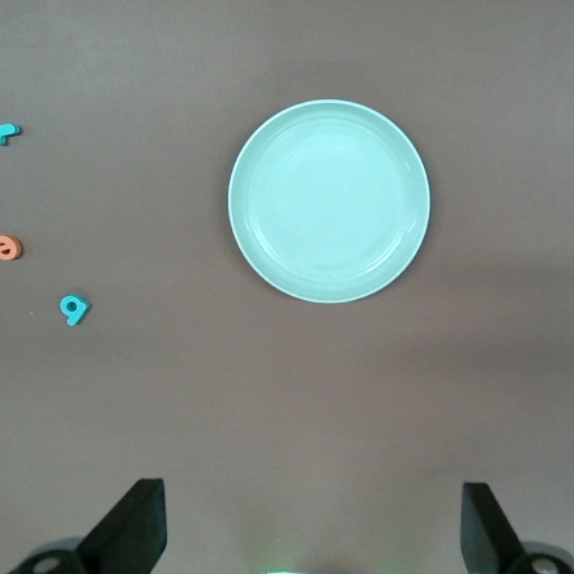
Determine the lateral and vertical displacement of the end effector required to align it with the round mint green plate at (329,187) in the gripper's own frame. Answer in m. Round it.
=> left: 0.01 and up: 0.14
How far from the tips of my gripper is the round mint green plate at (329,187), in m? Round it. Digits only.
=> 0.39
